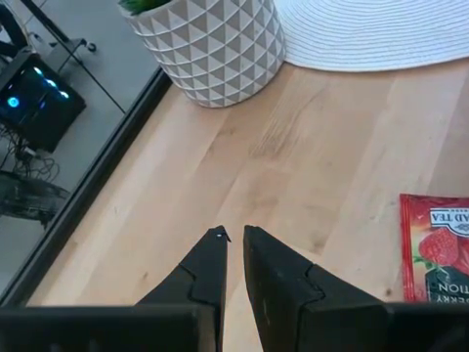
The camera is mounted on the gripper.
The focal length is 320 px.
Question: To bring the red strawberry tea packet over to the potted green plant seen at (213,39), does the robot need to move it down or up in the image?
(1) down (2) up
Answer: 2

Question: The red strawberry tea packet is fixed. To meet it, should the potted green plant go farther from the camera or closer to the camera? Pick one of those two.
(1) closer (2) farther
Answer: 1

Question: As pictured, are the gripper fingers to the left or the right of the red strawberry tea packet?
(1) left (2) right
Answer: 1

